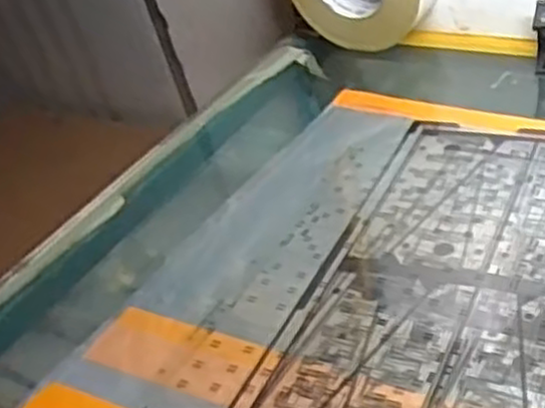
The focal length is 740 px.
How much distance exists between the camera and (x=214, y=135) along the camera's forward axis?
2.359 feet

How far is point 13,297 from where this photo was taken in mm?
571

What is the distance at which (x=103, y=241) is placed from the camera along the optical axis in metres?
0.628

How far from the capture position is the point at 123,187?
2.086 feet

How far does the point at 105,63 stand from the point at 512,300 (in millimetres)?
929

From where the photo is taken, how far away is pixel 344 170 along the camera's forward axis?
590 mm

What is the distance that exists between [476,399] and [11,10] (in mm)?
1008

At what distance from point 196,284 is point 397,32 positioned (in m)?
0.342

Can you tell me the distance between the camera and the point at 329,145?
62.1 cm

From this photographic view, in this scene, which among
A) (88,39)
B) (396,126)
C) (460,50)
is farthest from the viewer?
(88,39)

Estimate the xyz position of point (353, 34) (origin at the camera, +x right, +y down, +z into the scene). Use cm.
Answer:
(8.3, -16.9, 75.7)

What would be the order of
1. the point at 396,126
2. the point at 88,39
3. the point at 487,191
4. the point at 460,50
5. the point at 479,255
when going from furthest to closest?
1. the point at 88,39
2. the point at 460,50
3. the point at 396,126
4. the point at 487,191
5. the point at 479,255

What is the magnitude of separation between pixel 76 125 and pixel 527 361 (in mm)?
949

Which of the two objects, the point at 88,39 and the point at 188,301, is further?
the point at 88,39

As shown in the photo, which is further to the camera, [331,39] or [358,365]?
[331,39]

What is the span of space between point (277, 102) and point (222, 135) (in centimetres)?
11.9

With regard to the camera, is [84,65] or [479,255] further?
[84,65]

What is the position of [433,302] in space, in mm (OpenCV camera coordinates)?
(98, 61, 447)

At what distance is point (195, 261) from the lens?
539 millimetres

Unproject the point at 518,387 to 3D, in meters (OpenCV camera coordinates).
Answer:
(0.131, 0.099, 0.377)

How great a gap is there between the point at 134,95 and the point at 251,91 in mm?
576

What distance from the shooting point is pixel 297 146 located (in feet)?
2.068

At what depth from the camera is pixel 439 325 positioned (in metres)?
0.432
